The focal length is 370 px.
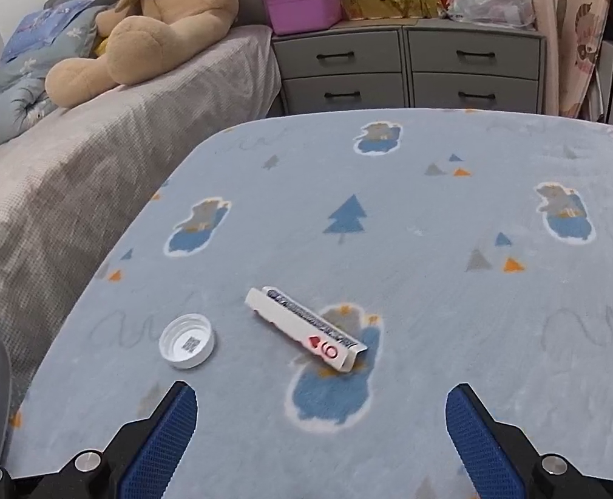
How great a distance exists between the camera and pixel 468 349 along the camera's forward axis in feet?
0.672

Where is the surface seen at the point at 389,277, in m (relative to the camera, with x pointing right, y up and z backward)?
(0.059, -0.020, -0.262)

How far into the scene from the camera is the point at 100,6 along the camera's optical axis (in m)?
1.215

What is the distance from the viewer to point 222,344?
0.246 meters

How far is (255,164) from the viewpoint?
0.436 meters

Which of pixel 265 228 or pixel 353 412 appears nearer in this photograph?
pixel 353 412

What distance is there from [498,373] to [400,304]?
3.17 inches

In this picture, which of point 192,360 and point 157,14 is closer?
point 192,360

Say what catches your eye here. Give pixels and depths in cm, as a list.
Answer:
- small white carton (307, 330): 21.8 cm
- blue fleece-covered counter (443, 259): 26.4 cm

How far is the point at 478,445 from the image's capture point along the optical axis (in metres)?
0.081

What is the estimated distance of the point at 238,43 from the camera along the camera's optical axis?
1061 millimetres

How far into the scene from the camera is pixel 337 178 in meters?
0.372

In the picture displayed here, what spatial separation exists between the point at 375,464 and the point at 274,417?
6.4cm

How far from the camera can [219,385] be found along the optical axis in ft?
0.729

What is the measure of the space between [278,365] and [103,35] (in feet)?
5.444

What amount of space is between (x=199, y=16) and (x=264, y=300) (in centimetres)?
112.1

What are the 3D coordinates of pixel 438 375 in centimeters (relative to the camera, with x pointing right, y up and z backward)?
(7.6, -7.1, -19.7)
